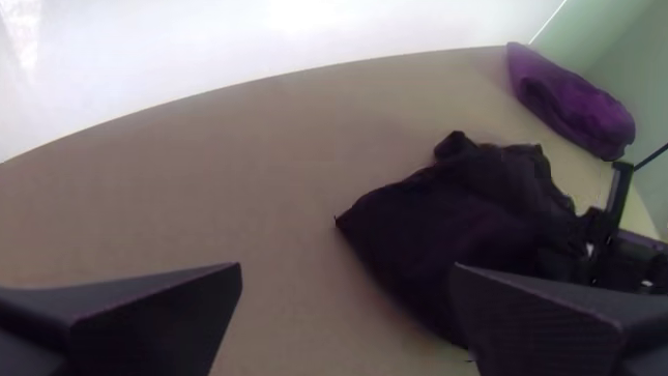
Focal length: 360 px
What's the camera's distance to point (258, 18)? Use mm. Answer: 452 mm
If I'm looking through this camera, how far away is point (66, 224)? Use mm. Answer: 266 mm
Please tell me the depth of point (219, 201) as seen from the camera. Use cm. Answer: 32.0 cm
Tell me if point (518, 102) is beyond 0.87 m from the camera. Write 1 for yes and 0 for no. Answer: 0
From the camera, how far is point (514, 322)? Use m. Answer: 0.071 m
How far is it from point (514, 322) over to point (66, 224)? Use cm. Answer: 35.1 cm
